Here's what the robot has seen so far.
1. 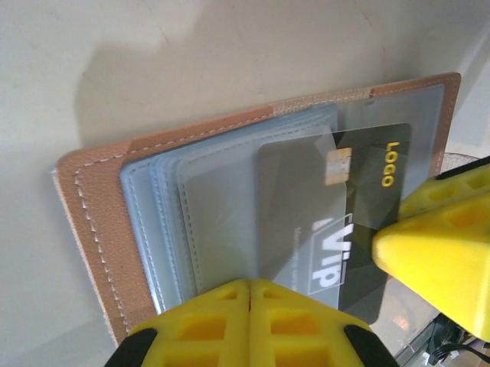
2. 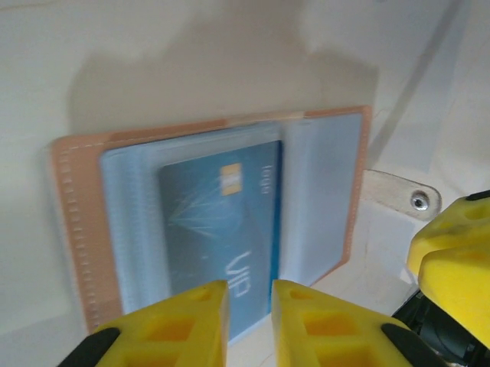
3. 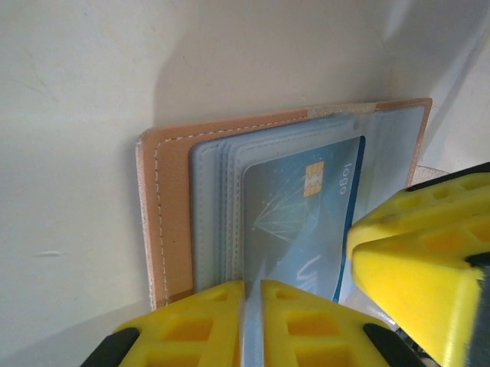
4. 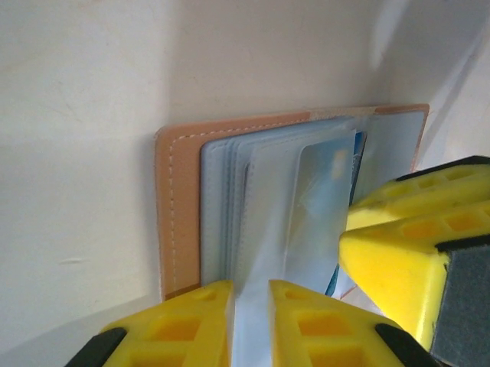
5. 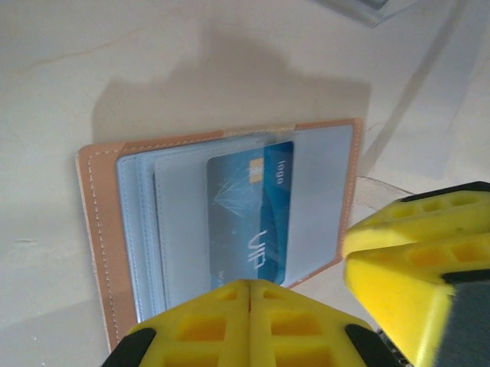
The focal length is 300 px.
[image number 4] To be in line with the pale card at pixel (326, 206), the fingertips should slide 2.8 cm right.
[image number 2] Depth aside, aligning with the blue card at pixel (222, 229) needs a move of 1.0 cm left and 0.8 cm up.
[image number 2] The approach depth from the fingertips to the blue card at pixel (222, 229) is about 2.3 cm.
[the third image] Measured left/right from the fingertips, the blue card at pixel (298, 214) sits 1.6 cm right.
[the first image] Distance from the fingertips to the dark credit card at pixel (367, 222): 5.0 cm.
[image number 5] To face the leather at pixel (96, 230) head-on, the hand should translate 5.7 cm left and 0.8 cm up.
